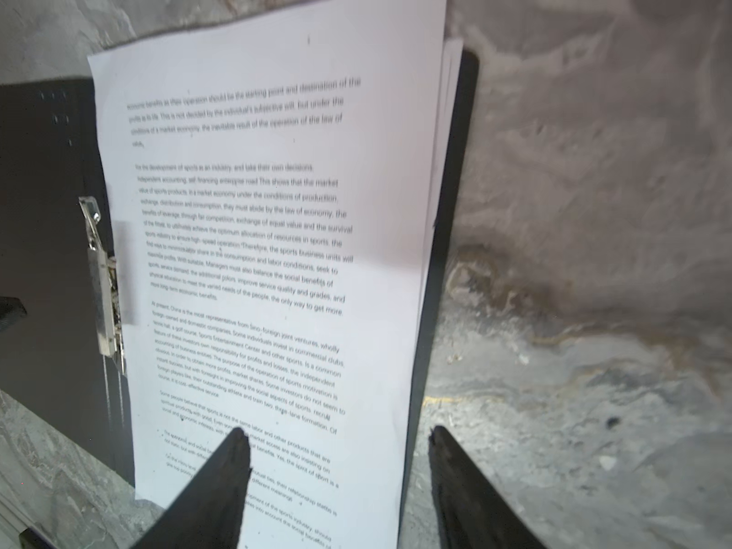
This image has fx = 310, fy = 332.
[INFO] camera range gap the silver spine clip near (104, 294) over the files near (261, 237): 5 centimetres
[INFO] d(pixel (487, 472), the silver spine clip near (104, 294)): 27 centimetres
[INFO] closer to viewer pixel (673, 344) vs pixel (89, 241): Pixel (673, 344)
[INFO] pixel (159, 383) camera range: 21 centimetres
